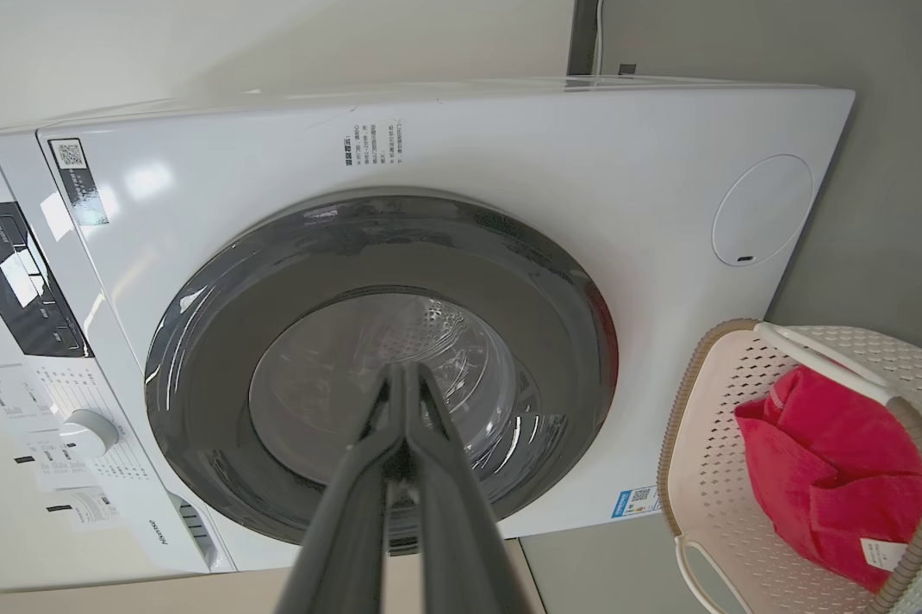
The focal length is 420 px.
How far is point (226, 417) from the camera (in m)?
0.474
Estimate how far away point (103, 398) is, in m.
0.495
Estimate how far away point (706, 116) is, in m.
0.416
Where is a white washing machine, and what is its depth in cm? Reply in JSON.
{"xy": [513, 232], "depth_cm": 39.4}
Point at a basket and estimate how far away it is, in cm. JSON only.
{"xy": [750, 350], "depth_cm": 44.0}
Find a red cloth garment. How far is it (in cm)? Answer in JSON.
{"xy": [831, 451], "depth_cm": 39.6}
